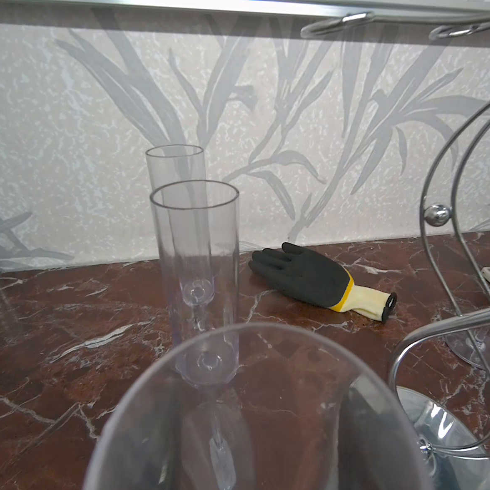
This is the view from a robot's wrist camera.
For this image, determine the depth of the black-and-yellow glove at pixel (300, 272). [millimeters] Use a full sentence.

The black-and-yellow glove at pixel (300, 272) sits 465 millimeters from the camera.

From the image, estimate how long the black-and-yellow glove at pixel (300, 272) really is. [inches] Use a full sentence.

In real life, the black-and-yellow glove at pixel (300, 272) is about 9.8 inches long.

